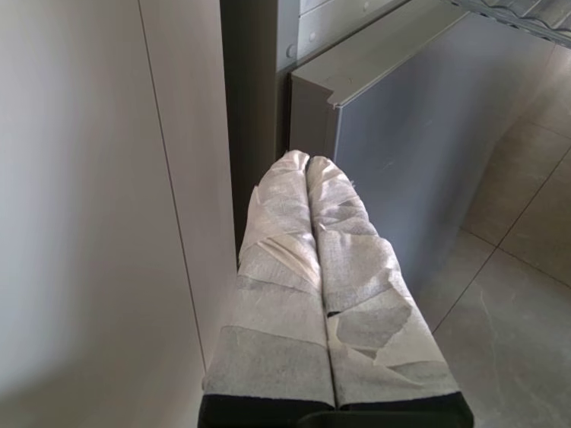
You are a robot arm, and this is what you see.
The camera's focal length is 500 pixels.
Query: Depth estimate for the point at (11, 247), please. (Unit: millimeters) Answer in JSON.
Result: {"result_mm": 316}
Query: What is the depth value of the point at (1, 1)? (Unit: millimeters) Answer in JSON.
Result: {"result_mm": 235}
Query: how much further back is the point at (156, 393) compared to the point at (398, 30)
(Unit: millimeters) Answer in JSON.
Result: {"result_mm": 119}
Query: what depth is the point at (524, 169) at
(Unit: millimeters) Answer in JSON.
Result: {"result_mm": 1502}
